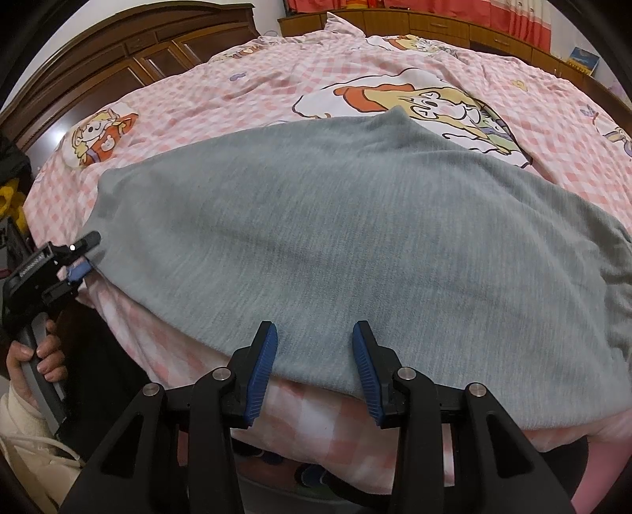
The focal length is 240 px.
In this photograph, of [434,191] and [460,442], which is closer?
[460,442]

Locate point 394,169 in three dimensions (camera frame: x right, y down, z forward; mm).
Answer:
(53, -65, 150)

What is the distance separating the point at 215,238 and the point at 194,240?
0.069 ft

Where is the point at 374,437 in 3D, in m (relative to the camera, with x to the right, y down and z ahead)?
(0.030, 0.089, 0.101)

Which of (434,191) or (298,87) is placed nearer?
(434,191)

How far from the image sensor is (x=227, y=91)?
1.311ft

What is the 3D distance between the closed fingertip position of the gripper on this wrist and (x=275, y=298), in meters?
0.030

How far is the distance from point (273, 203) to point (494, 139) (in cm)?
24.9

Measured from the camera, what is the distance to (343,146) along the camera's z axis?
6.72 inches

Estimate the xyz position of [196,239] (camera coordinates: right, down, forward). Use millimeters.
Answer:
(-87, -19, 161)

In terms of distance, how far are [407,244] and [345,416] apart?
9.7 centimetres

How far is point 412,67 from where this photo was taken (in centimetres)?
29.6

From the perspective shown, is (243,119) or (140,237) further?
(243,119)

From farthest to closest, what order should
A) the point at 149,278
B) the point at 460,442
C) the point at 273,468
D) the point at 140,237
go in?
the point at 273,468
the point at 140,237
the point at 149,278
the point at 460,442

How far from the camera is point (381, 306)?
11.6 cm

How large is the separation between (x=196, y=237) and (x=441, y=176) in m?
0.176

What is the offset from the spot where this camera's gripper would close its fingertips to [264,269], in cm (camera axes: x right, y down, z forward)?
(-3.1, -3.4, 1.0)

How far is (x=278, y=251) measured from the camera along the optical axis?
141 mm

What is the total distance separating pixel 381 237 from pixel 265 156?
0.374 ft

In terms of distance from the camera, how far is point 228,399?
0.068 meters

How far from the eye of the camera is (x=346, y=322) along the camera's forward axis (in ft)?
0.385

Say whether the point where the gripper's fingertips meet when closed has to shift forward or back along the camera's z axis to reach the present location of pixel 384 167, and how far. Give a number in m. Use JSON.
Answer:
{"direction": "forward", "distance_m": 0.023}

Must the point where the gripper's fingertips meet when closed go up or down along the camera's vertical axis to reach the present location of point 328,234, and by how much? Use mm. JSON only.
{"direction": "up", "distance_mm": 54}

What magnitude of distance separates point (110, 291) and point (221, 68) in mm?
716

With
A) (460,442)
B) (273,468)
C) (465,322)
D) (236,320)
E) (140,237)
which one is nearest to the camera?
(460,442)

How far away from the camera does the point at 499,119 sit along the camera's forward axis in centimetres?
20.6

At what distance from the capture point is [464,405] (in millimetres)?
61
